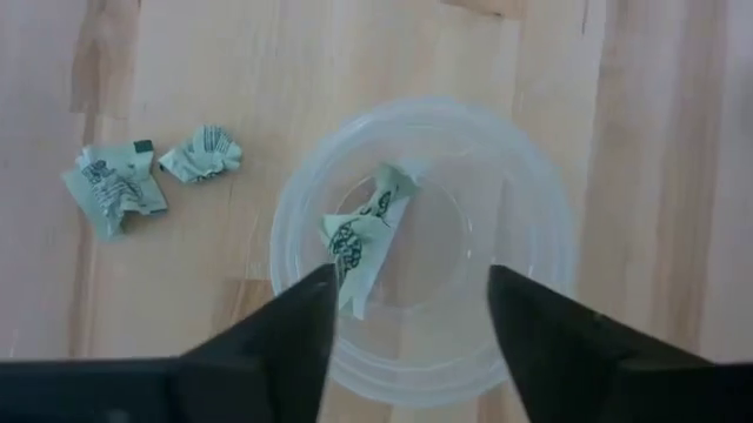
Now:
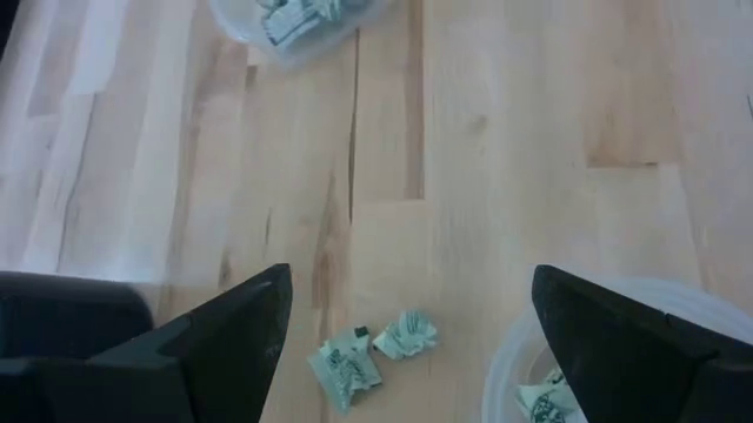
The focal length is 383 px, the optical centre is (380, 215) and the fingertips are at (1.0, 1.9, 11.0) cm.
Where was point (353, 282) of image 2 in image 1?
[136, 87]
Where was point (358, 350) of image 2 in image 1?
[136, 168]
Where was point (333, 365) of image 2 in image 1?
[94, 179]
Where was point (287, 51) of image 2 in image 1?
out of view
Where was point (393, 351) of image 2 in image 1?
[184, 171]
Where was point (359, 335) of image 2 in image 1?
[140, 150]
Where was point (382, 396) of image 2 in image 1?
[167, 225]
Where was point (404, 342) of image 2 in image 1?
[197, 160]
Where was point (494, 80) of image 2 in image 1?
out of view
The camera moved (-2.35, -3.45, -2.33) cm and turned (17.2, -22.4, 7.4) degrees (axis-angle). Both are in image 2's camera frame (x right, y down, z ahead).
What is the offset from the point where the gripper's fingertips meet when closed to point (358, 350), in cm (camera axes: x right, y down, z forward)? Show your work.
In image 1: (136, 168)
Lens distortion: small
With the camera's turn undone = (136, 168) rotated by (-17.2, 22.4, -7.4) degrees = (313, 302)
Parallax in y = 302 - 350 = -48 px
Pixels from centre = 302 - 215 = 87 px
Depth = (focal length * move down - pixels from centre * move ahead) / parallax = (383 * (-3.45) - 87 * (-2.33)) / (-48) = (-1321.35 - (-202.71)) / (-48) = -1118.64 / (-48) = 23.3 cm
Right of the camera = (x - centre x) * depth / focal length = (358 - 380) * 23.3 / 383 = -1.3 cm
Down from the camera = (y - centre y) * depth / focal length = (350 - 215) * 23.3 / 383 = 8.2 cm
Offset = (right, down, depth) - fingertips = (-1.3, 8.2, 23.3) - (1.0, 1.9, 11.0) = (-2.3, 6.3, 12.3) cm
If I closed now, would that point be between the fingertips? no
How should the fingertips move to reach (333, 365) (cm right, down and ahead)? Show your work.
In image 1: (94, 179)
Lens distortion: small
With the camera's turn undone = (94, 179) rotated by (-17.2, 22.4, -7.4) degrees = (283, 316)
Parallax in x = 283 - 333 = -50 px
Pixels from centre = 283 - 380 = -97 px
Depth = (focal length * move right - pixels from centre * move ahead) / parallax = (383 * (-2.35) - (-97) * (-2.33)) / (-50) = (-900.05 - 226.01) / (-50) = -1126.06 / (-50) = 22.5 cm
Right of the camera = (x - centre x) * depth / focal length = (333 - 380) * 22.5 / 383 = -2.8 cm
Down from the camera = (y - centre y) * depth / focal length = (365 - 215) * 22.5 / 383 = 8.8 cm
Offset = (right, down, depth) - fingertips = (-2.8, 8.8, 22.5) - (1.0, 1.9, 11.0) = (-3.8, 6.9, 11.5) cm
If I closed now, would that point be between the fingertips? no
